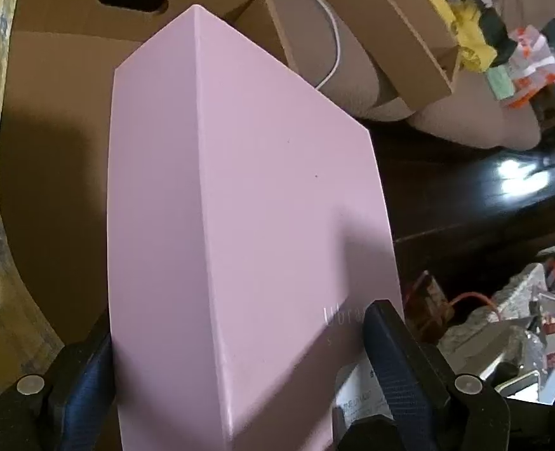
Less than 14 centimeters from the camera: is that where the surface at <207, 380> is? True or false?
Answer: true
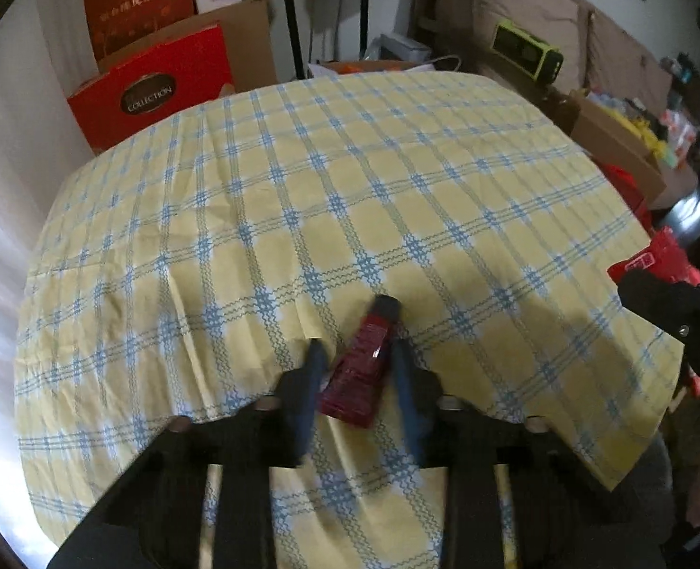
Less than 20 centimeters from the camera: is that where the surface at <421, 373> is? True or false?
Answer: true
